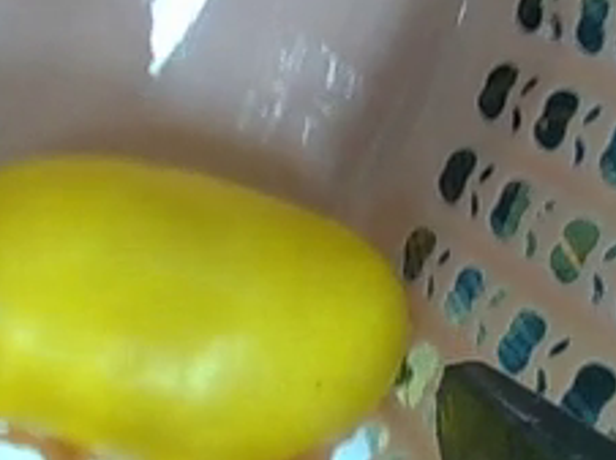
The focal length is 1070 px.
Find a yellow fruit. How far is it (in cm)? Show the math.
Location: (173, 319)
Edges: (93, 449), (180, 171)
Apparent size = sqrt((180 - 93)^2 + (449 - 171)^2) = 291 px
True size ≈ 6.2 cm
Distance from the camera = focal length * true size / apparent size = 1070 * 6.2 / 291 = 22.8 cm
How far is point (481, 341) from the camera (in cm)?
22.1
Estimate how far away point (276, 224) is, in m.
0.229
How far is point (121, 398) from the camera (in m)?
0.220
